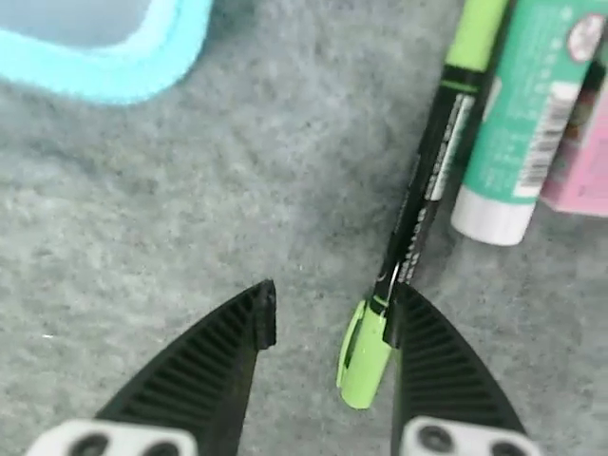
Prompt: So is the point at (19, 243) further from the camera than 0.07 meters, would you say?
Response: yep

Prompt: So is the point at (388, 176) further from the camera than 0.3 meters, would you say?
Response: nope

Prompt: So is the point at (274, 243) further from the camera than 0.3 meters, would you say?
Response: nope

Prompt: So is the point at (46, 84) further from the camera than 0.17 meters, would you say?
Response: nope

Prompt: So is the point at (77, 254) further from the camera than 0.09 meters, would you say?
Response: yep

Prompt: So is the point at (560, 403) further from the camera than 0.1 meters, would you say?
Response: yep

